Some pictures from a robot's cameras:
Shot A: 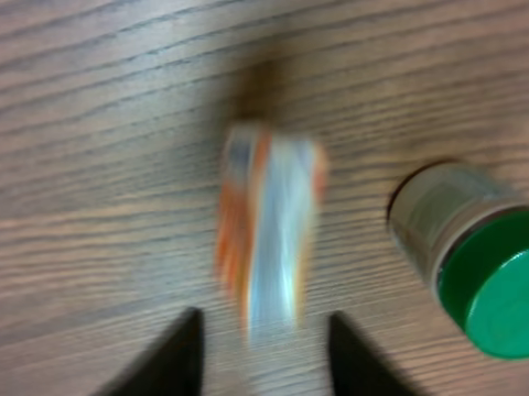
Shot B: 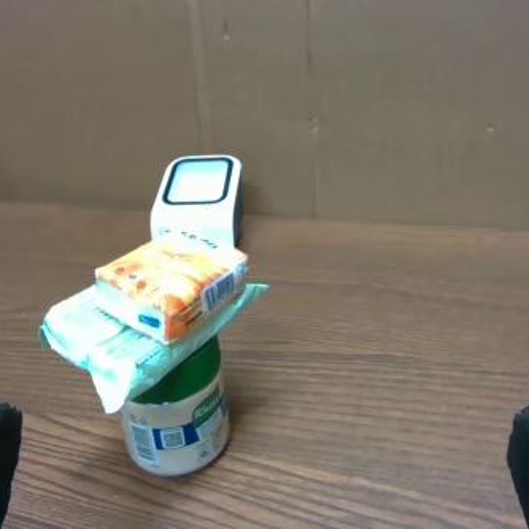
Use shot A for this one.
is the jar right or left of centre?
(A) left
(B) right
(B) right
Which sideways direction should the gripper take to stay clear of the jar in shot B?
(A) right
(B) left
(A) right
